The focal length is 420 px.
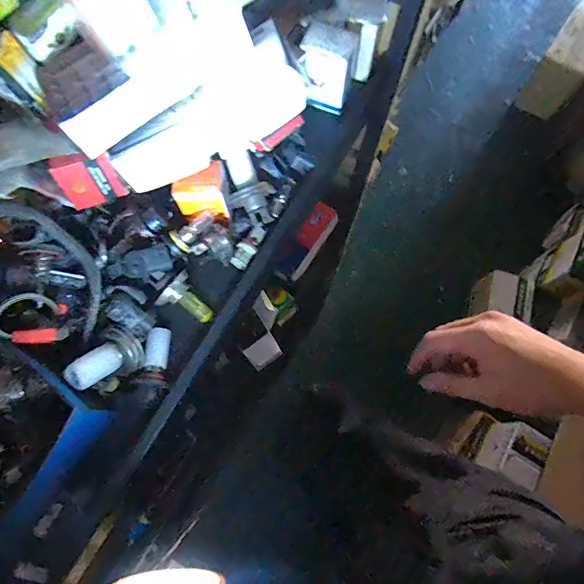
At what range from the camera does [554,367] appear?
0.351 metres

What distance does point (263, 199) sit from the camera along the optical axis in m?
0.403

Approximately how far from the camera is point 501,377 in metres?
0.378

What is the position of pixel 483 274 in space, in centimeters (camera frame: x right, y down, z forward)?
(72.3, -6.6, 158.4)

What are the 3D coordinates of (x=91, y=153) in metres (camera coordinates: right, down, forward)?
(-0.161, -0.111, 0.336)

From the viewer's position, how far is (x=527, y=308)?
1.485 m

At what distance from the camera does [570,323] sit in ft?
4.632

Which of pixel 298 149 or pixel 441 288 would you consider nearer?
pixel 298 149

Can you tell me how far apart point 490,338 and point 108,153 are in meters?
0.361

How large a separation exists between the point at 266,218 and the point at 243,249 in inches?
1.51

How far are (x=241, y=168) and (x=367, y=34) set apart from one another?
0.186 meters

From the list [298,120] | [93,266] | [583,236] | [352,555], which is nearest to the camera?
[93,266]

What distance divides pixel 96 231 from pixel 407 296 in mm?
1320

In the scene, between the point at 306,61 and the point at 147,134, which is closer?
the point at 147,134

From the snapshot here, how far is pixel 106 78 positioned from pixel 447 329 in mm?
359

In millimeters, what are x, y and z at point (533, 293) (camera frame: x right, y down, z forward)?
(867, 4, 1508)

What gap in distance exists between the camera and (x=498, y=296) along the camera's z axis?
1516 mm

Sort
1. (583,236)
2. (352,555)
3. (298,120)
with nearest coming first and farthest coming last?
(298,120), (352,555), (583,236)

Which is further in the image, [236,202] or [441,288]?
[441,288]

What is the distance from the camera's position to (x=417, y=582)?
23.67 inches

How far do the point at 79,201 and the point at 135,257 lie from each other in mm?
77

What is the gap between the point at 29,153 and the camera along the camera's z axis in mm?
324

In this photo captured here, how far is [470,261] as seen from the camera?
5.303ft
